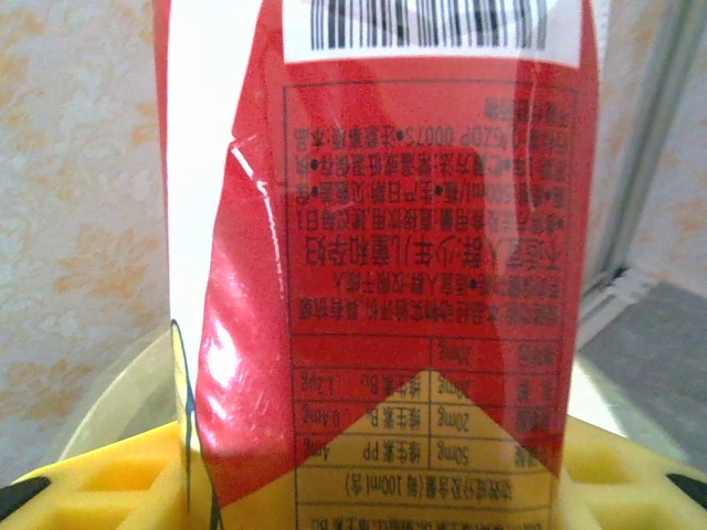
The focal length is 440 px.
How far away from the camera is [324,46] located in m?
0.06

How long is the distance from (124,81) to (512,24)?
213 millimetres

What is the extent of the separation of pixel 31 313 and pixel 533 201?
0.27m

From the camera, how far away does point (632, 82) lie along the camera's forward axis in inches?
19.42

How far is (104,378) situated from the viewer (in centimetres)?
28.2

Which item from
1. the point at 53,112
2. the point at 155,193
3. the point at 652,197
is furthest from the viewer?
the point at 652,197

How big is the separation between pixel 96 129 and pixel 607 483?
243mm

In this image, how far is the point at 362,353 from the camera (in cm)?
5.9

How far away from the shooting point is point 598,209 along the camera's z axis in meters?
0.60

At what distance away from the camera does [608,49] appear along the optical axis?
0.44 m

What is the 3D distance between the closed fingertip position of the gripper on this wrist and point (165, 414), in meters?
0.22

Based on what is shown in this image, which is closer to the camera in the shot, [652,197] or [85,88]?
[85,88]

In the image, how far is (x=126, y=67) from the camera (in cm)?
20.9

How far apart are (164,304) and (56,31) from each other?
0.16 metres

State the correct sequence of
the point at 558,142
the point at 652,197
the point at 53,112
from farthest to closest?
the point at 652,197
the point at 53,112
the point at 558,142

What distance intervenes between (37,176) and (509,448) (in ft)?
0.79

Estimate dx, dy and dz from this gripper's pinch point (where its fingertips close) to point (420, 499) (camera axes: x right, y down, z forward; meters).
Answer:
(0.009, -0.003, -0.034)

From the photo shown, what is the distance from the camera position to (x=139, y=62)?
21.1 centimetres

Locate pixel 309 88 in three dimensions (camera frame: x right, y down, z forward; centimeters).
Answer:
(-0.5, -2.3, 5.7)

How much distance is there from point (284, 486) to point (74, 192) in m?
0.22

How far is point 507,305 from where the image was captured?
57mm

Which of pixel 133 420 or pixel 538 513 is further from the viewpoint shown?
pixel 133 420

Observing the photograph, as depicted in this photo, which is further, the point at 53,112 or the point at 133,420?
the point at 133,420

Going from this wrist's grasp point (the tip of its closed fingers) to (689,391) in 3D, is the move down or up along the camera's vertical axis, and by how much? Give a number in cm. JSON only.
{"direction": "down", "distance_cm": 10.9}

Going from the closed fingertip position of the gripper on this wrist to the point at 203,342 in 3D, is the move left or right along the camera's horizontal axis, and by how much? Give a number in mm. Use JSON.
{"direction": "left", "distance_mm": 22}

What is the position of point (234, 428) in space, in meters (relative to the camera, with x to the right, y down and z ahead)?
(-0.016, 0.023, 0.062)

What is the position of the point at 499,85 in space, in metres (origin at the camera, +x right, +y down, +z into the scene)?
(0.019, -0.023, 0.055)
